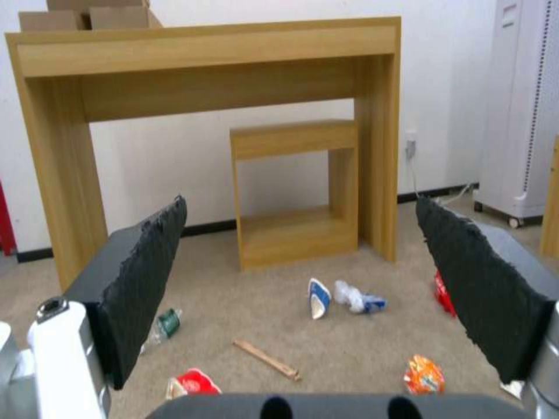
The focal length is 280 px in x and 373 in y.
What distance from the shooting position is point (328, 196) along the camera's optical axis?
1834 mm

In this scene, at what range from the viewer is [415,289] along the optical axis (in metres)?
1.09

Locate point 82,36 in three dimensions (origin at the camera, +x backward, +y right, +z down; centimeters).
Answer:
(-93.7, -66.8, -43.7)

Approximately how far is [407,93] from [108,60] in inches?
65.98

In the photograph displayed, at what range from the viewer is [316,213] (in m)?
1.63

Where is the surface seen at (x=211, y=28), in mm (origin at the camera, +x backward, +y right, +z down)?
(-1011, -252, -491)

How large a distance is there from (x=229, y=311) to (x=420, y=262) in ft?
2.79

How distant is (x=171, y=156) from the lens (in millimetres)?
1651

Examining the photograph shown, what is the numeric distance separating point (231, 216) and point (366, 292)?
3.122ft

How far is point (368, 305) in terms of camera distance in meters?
0.97

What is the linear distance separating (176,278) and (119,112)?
64.2 centimetres

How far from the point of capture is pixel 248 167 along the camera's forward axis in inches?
67.89

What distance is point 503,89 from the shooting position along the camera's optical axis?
147.2cm

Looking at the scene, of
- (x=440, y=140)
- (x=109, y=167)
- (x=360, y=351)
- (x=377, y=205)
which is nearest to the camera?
(x=360, y=351)

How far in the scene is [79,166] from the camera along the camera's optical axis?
3.914 ft

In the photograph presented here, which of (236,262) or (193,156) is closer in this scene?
(236,262)

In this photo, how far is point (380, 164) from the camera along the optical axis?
4.164 feet

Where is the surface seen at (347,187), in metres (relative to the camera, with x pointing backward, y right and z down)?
(-1.409, 0.338, -0.083)

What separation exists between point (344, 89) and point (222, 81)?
62.4 cm

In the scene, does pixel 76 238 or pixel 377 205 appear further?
pixel 377 205

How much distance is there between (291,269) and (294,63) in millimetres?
750

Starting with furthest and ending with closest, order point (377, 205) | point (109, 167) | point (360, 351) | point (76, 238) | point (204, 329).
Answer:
point (109, 167)
point (377, 205)
point (76, 238)
point (204, 329)
point (360, 351)

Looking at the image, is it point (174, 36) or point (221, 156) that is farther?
point (221, 156)
